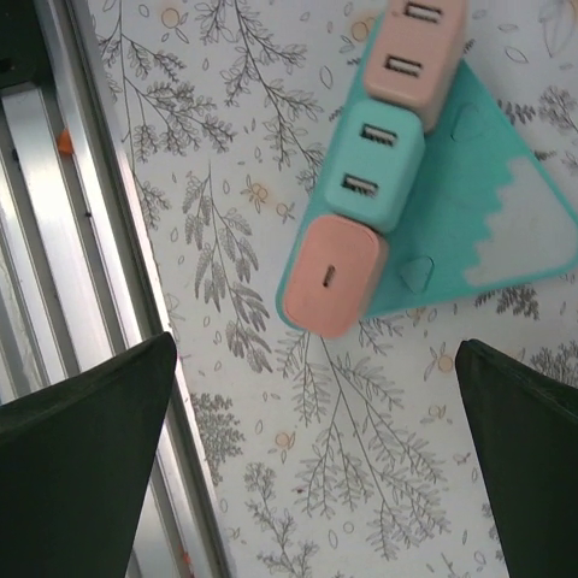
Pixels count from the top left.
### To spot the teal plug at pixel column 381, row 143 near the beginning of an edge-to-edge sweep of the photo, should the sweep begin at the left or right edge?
right

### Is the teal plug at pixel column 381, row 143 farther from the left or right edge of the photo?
left

